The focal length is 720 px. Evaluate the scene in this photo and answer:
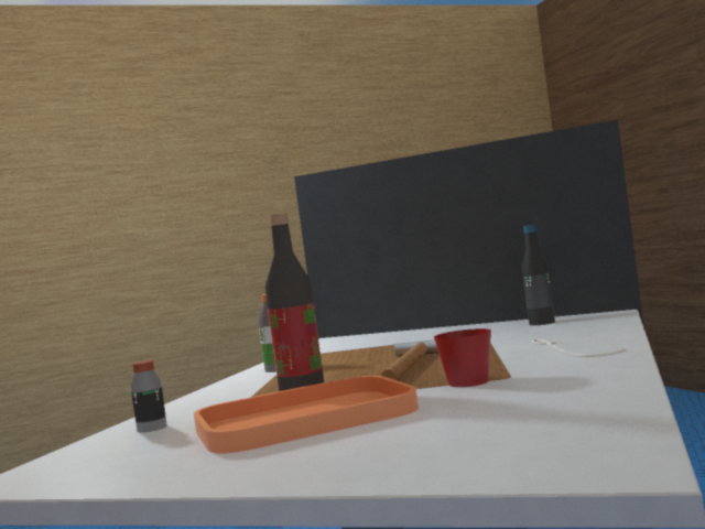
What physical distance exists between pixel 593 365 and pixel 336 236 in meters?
0.950

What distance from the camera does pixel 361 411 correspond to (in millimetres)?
933

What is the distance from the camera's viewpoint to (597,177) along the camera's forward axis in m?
1.710

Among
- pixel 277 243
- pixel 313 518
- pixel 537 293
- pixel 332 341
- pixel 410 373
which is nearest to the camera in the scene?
pixel 313 518

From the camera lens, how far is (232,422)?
1038 mm

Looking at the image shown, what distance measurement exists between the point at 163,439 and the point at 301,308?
29.1 centimetres

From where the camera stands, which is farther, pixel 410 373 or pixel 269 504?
pixel 410 373

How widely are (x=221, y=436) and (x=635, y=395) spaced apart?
517 millimetres

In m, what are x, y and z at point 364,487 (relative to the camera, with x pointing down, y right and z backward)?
(0.213, 0.011, -0.687)

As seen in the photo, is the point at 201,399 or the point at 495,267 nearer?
the point at 201,399

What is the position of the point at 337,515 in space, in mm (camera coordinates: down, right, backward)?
(235, -14, -672)

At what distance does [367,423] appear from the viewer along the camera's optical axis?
3.068ft

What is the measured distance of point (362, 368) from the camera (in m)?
1.376

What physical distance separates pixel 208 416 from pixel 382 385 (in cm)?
26.4

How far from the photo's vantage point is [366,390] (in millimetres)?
1133

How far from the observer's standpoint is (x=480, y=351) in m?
1.075

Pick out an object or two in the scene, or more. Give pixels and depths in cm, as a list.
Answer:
- bottle (291,314): 114.4 cm
- hammer (409,357): 129.7 cm

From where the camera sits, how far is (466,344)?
106.7 cm
